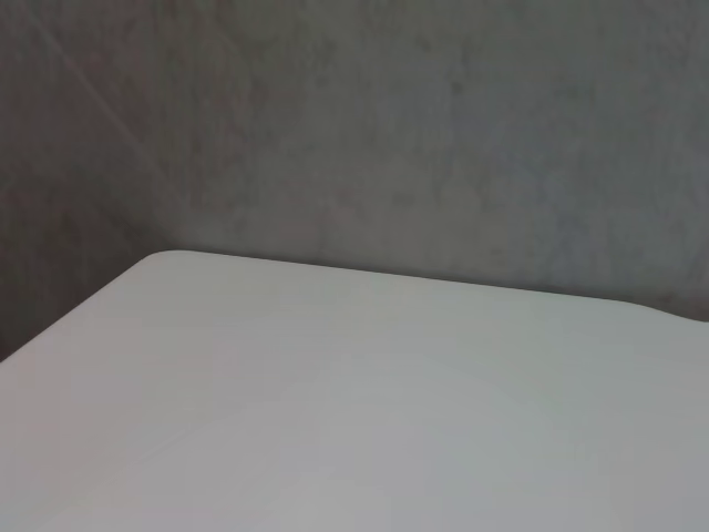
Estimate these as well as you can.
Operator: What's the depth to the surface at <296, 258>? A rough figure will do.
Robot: 58 cm
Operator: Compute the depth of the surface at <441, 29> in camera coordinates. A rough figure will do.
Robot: 49 cm
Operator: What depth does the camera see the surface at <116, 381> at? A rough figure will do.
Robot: 38 cm
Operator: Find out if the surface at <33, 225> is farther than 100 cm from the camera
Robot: no
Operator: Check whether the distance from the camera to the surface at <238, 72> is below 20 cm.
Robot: no
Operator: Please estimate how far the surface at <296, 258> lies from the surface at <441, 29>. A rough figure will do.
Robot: 22 cm
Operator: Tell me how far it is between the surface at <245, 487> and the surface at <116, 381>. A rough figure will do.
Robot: 12 cm
